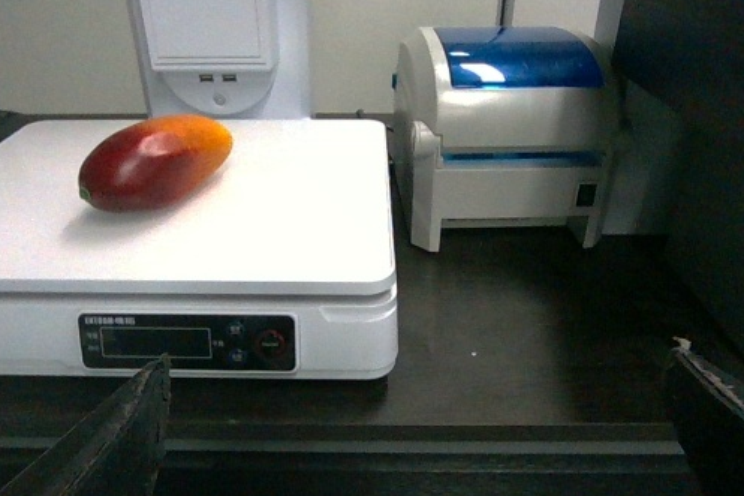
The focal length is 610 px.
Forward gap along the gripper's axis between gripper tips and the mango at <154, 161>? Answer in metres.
~0.293 m
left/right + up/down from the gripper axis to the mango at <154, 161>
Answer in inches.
5.7 in to the left; 3.3 in down
